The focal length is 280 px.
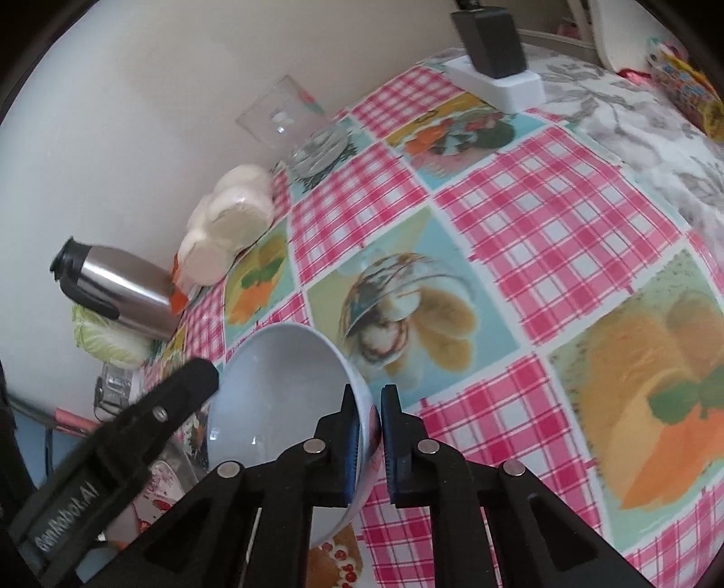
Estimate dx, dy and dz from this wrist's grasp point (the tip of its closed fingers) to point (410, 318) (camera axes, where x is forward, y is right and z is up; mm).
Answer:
(30, 24, 37)

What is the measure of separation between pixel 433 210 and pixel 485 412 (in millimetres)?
131

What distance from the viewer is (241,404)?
14.7 centimetres

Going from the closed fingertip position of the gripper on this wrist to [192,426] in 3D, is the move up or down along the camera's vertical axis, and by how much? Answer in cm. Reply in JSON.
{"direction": "down", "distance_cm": 9.2}

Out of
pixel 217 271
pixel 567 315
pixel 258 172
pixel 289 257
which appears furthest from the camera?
pixel 217 271

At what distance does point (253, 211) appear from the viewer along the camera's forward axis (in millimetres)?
270

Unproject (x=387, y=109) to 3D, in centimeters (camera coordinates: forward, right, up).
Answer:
(26.7, 2.5, 25.3)

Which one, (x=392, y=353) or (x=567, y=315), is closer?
(x=567, y=315)

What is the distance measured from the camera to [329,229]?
0.743ft

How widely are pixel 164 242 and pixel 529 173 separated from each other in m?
0.625

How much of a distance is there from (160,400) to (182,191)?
0.498m

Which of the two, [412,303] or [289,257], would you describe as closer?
[412,303]

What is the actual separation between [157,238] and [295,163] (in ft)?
1.264

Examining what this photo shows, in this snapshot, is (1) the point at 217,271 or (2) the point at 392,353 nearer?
(2) the point at 392,353

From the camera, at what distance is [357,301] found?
18.6 centimetres

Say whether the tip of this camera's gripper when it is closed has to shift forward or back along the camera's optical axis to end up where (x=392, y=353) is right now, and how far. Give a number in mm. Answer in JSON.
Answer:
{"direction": "forward", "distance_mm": 28}

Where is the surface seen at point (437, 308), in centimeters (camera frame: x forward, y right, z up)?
(15.1, 3.9, 0.6)

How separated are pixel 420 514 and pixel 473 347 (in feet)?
0.301

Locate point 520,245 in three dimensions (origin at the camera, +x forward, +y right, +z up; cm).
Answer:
(13.4, 8.5, 4.0)

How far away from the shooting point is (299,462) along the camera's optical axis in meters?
0.067

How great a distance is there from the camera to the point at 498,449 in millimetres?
108

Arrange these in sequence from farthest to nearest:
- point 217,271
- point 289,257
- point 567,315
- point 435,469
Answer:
point 217,271
point 289,257
point 567,315
point 435,469

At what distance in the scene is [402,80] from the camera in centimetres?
26.9

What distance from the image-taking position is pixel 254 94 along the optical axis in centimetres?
30.8

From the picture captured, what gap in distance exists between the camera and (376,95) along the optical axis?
0.954 feet

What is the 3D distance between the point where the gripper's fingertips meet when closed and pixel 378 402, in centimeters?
2.7

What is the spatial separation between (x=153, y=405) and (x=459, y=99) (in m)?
0.329
